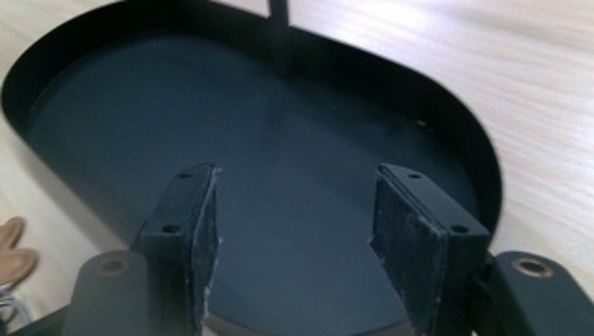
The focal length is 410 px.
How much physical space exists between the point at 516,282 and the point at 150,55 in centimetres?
28.5

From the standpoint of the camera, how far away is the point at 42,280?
17.5 cm

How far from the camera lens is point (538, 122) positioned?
22.9cm

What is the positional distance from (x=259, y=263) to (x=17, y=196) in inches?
5.62

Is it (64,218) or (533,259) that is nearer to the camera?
(533,259)

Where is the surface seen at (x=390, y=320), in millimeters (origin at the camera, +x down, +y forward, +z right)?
(58, 159, 35)

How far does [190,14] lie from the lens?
11.50 inches

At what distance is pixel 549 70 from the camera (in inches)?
10.12

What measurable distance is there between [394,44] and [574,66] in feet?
0.35

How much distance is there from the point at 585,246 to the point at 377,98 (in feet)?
0.39

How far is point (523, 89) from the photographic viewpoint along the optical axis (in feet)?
0.81

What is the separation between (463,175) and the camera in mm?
202

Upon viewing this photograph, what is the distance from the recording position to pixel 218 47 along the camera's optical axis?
0.29 m

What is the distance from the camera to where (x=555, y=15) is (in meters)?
0.29

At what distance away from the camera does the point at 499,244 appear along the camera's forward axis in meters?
0.18

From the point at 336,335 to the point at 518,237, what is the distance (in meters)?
0.09

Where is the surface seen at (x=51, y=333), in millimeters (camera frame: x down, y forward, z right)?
(26, 59, -38)

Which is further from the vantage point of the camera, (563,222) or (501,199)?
(563,222)

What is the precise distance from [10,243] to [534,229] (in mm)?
245

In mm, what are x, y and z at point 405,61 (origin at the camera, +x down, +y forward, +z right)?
(-69, 272, 70)

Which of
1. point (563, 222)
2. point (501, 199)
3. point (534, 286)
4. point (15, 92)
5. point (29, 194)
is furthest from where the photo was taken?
point (15, 92)

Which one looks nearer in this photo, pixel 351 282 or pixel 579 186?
pixel 351 282

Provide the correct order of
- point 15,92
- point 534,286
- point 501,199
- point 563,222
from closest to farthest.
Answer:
1. point 534,286
2. point 501,199
3. point 563,222
4. point 15,92
